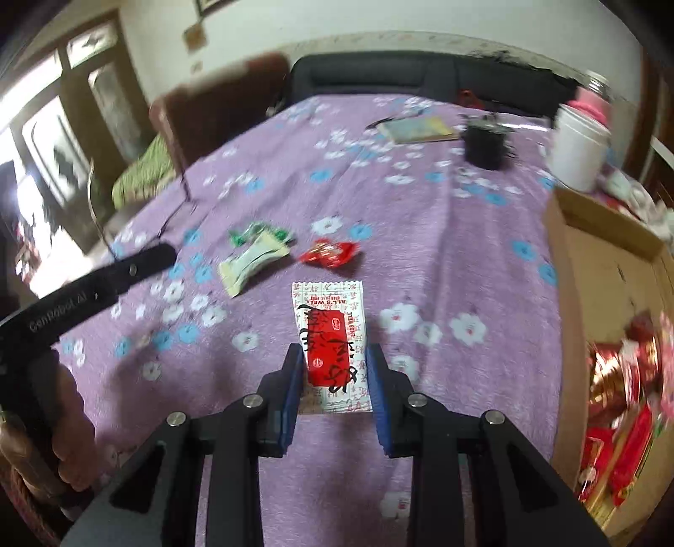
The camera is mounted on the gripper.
- I need to know which of point x=119, y=273 and point x=416, y=250 is farther from the camera.
- point x=416, y=250
- Checking: how far is point x=380, y=221 from my camera right now, in mm?
- 221 mm
- Please give distance of point x=373, y=306 from point x=119, y=273. [mm]
- 159 mm
- Could you estimate how far point x=222, y=181 is from the camera, in mm?
- 316 mm
- Find the depth of point x=523, y=248. [mm]
- 178 mm
